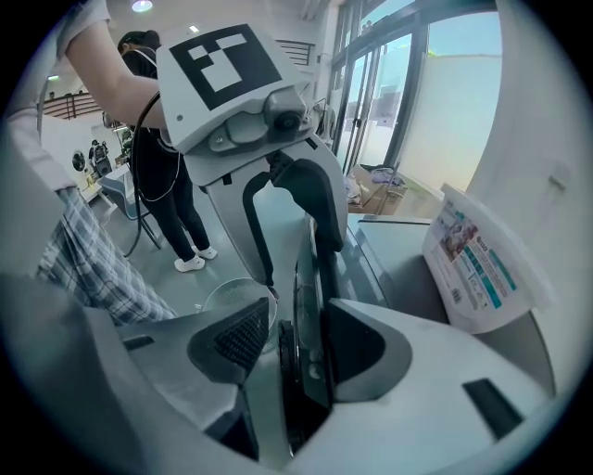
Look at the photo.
In this image, which is closer: the surface at 397,285 or the surface at 223,251?
=> For the surface at 397,285 versus the surface at 223,251, closer to the camera is the surface at 397,285.
In this image, which is closer: the surface at 326,281 or the surface at 355,215?
=> For the surface at 326,281 versus the surface at 355,215, closer to the camera is the surface at 326,281.
In this image, which is closer: the surface at 372,242 or the surface at 234,122?
=> For the surface at 372,242 versus the surface at 234,122, closer to the camera is the surface at 234,122.
Give the depth of the surface at 191,143 relative to the camera. I need it in mm.
=> The picture puts the surface at 191,143 at a depth of 83 millimeters.
Work out how far the surface at 223,251 is from the surface at 372,242. I need it in mm.
=> As the crow flies, the surface at 223,251 to the surface at 372,242 is 1243 millimeters.
